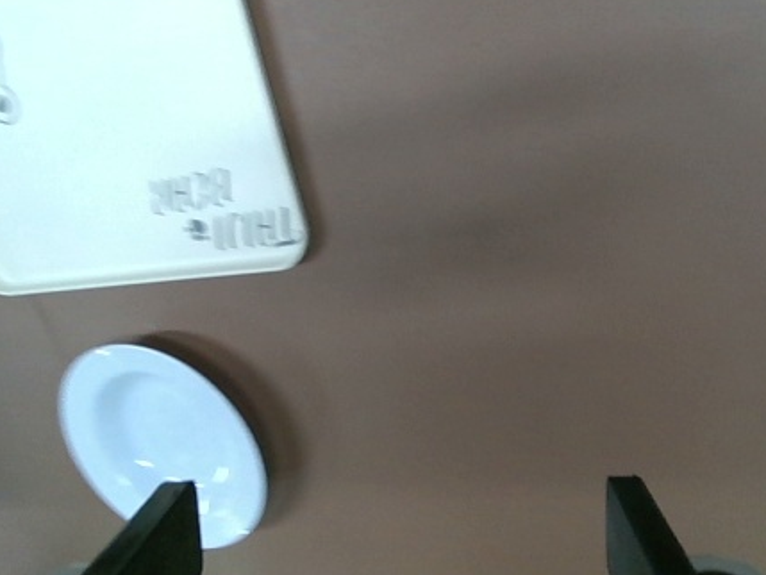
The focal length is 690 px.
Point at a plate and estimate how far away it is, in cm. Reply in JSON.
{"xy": [159, 445], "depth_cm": 66.1}
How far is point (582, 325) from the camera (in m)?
0.485
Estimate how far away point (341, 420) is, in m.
0.588
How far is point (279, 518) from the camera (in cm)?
65.7
